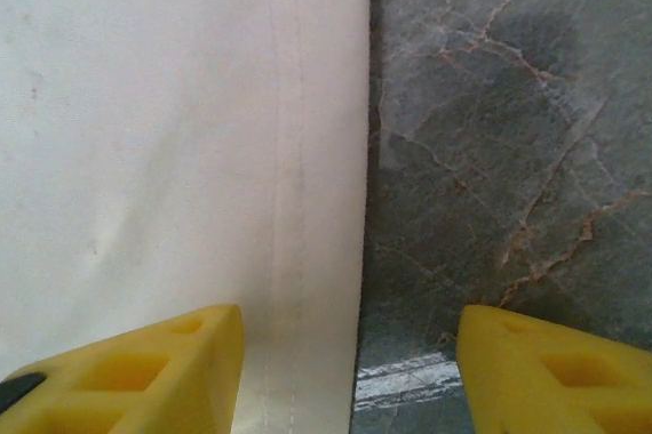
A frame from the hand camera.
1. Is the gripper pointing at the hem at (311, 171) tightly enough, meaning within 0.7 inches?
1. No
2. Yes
1.
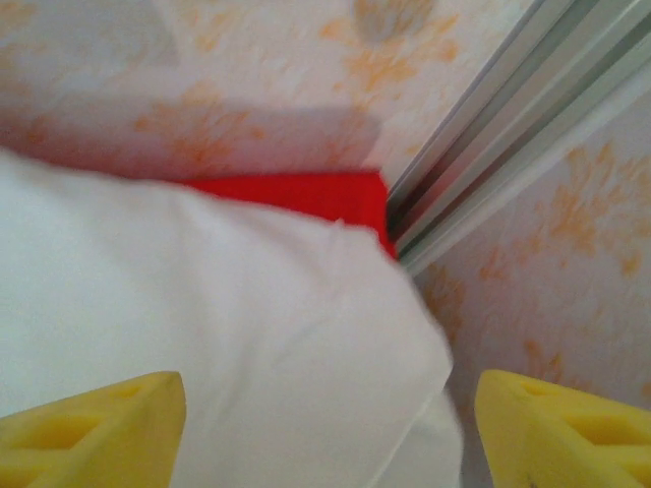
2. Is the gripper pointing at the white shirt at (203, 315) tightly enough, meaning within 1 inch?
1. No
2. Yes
1.
